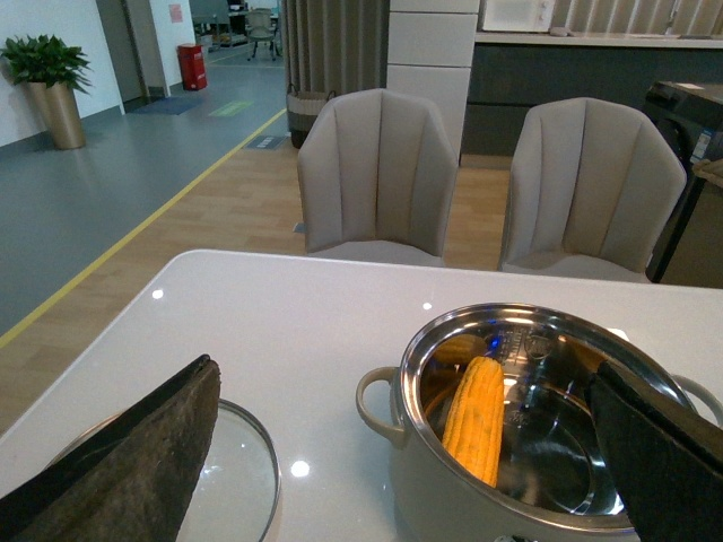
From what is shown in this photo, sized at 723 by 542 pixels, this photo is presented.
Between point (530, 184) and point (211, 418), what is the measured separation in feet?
4.50

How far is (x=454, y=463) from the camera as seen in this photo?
32.2 cm

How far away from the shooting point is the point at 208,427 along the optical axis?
9.4cm

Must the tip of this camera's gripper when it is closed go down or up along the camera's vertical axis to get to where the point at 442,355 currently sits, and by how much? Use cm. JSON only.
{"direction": "down", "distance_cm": 5.5}

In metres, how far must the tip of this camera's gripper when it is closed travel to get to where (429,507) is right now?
0.30

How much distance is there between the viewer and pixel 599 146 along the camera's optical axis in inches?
50.30

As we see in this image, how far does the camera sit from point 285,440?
503mm

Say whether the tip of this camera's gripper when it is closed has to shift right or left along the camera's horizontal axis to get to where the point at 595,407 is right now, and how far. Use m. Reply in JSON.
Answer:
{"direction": "right", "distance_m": 0.042}

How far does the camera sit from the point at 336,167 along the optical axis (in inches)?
56.01

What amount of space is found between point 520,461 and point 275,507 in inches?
9.63

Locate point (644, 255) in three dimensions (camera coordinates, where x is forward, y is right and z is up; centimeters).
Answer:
(133.1, 84.6, 6.5)

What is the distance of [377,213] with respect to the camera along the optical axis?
153.5cm

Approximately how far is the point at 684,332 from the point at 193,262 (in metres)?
0.83

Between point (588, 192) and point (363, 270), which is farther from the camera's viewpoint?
point (588, 192)

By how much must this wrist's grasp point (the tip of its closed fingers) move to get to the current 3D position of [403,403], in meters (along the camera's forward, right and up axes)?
(0.269, 0.027, -0.082)

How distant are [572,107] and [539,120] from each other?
0.09 m

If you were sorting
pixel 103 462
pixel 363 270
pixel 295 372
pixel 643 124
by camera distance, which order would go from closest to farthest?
pixel 103 462
pixel 295 372
pixel 363 270
pixel 643 124

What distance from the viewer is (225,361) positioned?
0.62m

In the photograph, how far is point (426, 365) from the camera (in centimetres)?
42.0

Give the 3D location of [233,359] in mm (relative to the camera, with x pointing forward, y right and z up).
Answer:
(619, -174, -113)

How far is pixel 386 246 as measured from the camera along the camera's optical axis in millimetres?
1538

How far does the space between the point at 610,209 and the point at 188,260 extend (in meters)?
1.19

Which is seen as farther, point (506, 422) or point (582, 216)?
point (582, 216)

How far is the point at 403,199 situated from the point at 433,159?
179mm

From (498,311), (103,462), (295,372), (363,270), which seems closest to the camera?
(103,462)

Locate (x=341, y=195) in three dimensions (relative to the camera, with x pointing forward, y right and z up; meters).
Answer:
(1.484, -0.060, 0.268)

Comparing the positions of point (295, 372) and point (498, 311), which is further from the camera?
point (295, 372)
